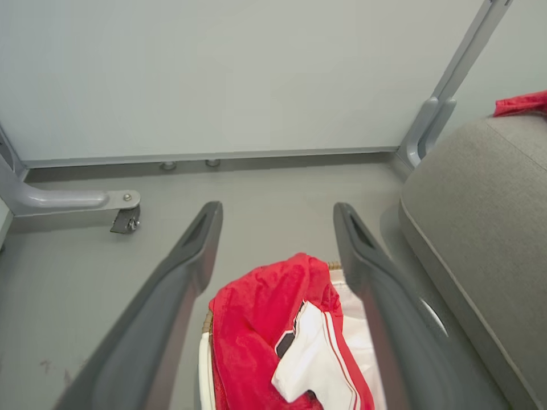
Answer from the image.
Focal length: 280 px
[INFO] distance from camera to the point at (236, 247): 58 centimetres.
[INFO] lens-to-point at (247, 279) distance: 37 centimetres.
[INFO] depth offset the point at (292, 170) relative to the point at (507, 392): 36 centimetres.
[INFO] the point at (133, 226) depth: 55 centimetres.
